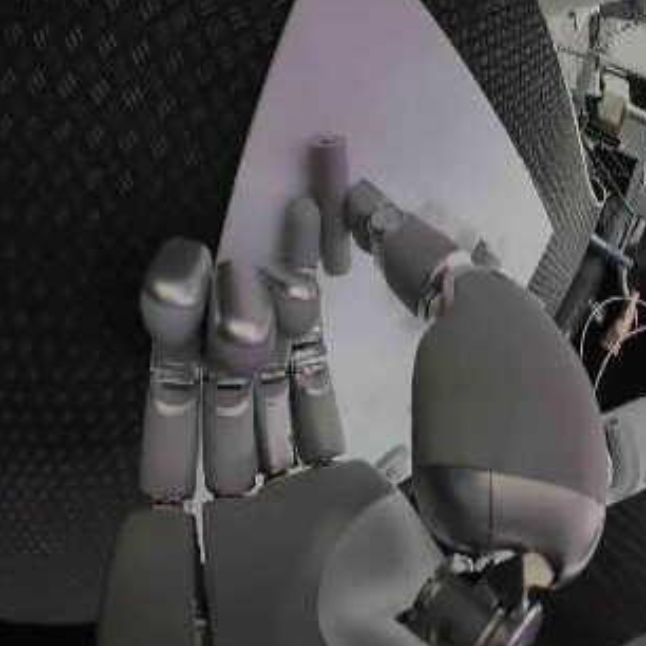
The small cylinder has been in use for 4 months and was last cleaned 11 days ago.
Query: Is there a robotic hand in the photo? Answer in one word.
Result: Yes
Query: Find the depth of pixel (199, 226). Report lengths in cm. Number only.
Result: 10.6
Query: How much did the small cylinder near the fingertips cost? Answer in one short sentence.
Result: I can't tell its cost from the photo.
Query: For pixel (577, 292) and the small grey upright peg located at (332, 201), how much farther from the camera is the first in cm? Number only.
Result: 83.3
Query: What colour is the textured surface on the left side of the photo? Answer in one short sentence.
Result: The textured surface is black.
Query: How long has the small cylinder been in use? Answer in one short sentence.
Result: It has been in use for 4 months.
